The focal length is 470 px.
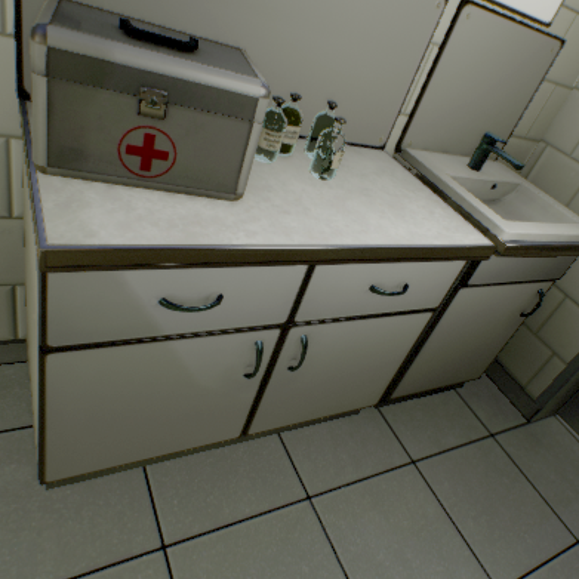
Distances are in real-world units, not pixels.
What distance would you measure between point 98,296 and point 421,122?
137 cm

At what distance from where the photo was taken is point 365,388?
1.80 m

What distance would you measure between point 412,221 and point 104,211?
2.75 ft

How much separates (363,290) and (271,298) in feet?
0.99

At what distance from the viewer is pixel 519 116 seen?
6.53 ft

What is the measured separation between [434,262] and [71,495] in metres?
1.29

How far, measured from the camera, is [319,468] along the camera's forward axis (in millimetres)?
1756

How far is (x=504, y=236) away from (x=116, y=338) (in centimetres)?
116

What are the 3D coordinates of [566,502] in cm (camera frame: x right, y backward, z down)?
(118, -197, 90)

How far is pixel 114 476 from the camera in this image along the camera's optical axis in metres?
1.53

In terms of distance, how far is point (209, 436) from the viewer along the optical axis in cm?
155

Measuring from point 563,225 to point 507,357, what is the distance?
953mm

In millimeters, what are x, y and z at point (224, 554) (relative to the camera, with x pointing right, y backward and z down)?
(-191, -1436, 791)

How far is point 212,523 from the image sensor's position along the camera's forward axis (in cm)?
150

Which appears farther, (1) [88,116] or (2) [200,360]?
(2) [200,360]

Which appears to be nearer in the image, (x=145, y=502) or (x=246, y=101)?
(x=246, y=101)

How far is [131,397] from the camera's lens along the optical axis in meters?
1.26

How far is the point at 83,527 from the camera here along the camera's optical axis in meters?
1.39

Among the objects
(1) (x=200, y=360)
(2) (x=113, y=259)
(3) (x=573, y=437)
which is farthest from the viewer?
(3) (x=573, y=437)

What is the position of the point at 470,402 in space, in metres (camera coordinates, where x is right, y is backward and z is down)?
(0.89, -2.29, 0.55)

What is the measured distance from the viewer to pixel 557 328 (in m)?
2.16

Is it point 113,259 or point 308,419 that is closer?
point 113,259

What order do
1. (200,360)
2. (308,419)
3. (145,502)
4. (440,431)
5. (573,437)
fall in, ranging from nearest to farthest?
(200,360) < (145,502) < (308,419) < (440,431) < (573,437)
